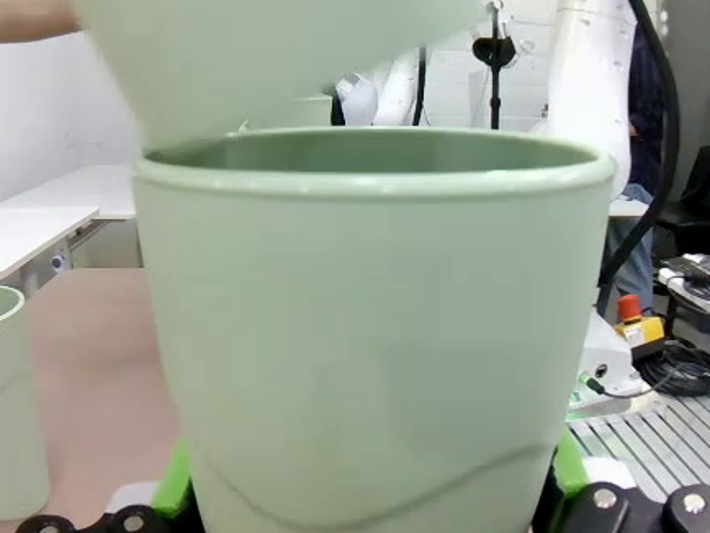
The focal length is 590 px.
what is distance of pixel (372, 331) to the camera
Answer in cm.
Answer: 7.0 cm
So is pixel (514, 85) further from the camera than 700 cm, would you say? (yes/no)
Answer: no
farther from camera: pixel (485, 417) or pixel (671, 427)?
Answer: pixel (671, 427)
Report the depth value at pixel (82, 502). Answer in cm.
Answer: 39.2 cm
Tell me: pixel (360, 340) or pixel (80, 85), which is nearer the camera?
Answer: pixel (360, 340)
Estimate, in the real 3D scene, the distance from pixel (671, 427) to pixel (514, 85). Answer in cm.
Answer: 300.6 cm
